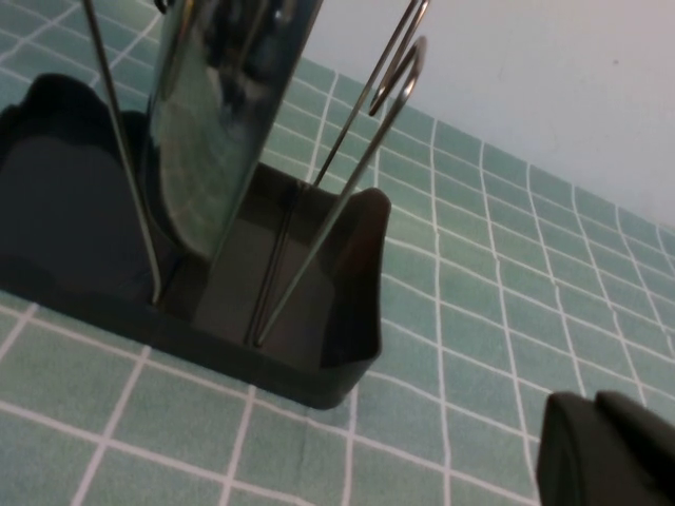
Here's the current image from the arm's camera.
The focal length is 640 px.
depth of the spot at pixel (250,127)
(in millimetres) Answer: 188 mm
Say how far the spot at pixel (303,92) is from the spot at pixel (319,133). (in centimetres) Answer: 5.3 cm
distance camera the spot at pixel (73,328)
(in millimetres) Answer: 271 mm
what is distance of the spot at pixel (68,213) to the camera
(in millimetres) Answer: 317 mm
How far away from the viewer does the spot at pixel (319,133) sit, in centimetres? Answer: 48.5 cm
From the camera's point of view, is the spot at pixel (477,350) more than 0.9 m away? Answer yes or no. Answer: No
